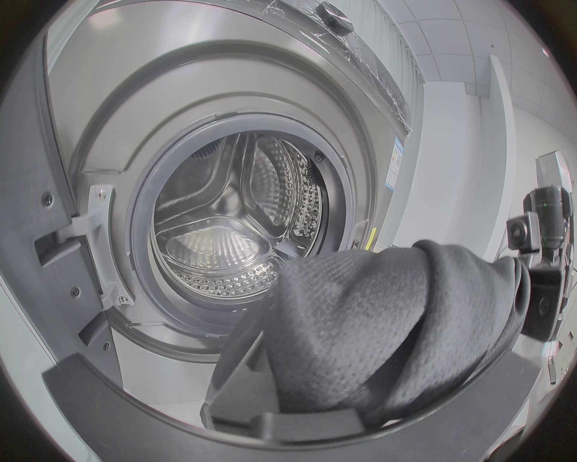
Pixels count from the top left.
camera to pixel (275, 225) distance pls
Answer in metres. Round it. 0.55 metres
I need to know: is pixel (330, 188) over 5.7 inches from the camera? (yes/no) Yes
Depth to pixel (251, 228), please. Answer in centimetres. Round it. 50 centimetres
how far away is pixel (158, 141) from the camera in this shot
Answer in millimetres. 95 millimetres
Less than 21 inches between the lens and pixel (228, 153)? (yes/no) Yes
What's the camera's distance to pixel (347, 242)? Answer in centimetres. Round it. 29 centimetres
